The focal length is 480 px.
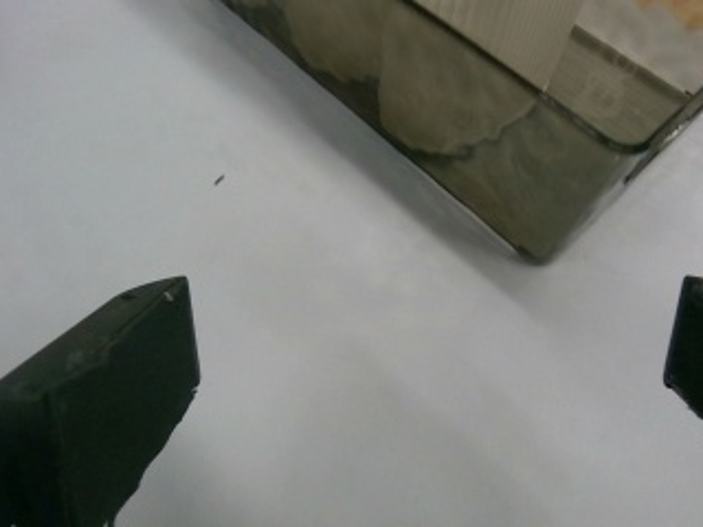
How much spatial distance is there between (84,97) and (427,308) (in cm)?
20.0

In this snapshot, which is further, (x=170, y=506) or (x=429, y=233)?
(x=429, y=233)

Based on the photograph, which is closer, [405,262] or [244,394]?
[244,394]

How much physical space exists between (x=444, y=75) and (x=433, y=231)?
66 mm

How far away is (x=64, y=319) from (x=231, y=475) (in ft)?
0.295

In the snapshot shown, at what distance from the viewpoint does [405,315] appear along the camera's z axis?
19.0 centimetres

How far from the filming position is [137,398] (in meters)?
0.072

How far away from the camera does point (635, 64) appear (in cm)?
12.4

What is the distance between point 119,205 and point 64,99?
2.96 inches

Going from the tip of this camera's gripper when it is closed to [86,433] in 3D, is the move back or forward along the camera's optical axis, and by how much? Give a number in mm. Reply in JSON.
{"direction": "back", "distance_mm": 49}

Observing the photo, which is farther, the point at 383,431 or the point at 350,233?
the point at 350,233

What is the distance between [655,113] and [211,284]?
166 millimetres

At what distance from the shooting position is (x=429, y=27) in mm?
160

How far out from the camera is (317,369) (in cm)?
18.1

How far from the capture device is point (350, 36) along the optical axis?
0.200m

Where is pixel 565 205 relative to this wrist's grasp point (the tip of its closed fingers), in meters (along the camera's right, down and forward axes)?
(0.057, -0.027, 0.048)

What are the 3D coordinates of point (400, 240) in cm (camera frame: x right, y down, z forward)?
(2.2, -1.0, 20.6)

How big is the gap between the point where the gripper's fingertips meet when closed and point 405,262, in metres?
0.091

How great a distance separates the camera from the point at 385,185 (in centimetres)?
22.0

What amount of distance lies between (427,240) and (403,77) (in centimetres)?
6.7

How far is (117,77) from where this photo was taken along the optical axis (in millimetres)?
254

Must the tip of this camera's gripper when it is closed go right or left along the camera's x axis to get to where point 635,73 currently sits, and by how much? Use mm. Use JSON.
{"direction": "right", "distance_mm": 60}

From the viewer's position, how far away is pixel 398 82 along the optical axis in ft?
0.633

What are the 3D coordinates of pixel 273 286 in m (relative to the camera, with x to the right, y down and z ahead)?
(-0.031, 0.009, 0.197)

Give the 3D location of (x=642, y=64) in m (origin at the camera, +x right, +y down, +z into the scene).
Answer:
(0.079, -0.054, 0.123)
